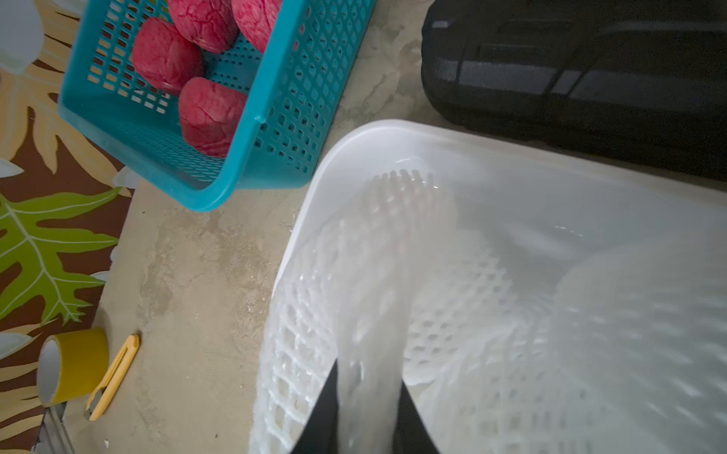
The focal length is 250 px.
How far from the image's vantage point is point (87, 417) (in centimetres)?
37.2

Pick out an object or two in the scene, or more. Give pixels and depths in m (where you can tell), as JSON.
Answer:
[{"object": "foam net", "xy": [354, 275]}, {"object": "far-centre white tub", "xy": [393, 129], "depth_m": 0.147}]

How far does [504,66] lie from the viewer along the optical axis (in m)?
0.12

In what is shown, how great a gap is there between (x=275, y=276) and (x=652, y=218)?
0.864 feet

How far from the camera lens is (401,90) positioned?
220mm

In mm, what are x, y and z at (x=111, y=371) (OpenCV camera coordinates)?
(-357, 193, 362)

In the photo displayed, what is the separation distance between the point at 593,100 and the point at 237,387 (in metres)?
0.35

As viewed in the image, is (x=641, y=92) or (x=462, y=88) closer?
(x=641, y=92)

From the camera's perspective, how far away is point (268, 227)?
0.27 meters

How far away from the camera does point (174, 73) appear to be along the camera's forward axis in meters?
0.30

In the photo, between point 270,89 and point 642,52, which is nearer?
point 642,52

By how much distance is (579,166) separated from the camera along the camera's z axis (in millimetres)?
106

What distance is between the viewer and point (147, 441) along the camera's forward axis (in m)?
0.32

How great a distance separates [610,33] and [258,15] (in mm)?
251

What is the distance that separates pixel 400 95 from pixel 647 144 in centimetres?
15.9

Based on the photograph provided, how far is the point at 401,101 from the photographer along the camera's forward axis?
219 millimetres

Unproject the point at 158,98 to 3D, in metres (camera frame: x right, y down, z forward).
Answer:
(-0.284, -0.167, 0.356)
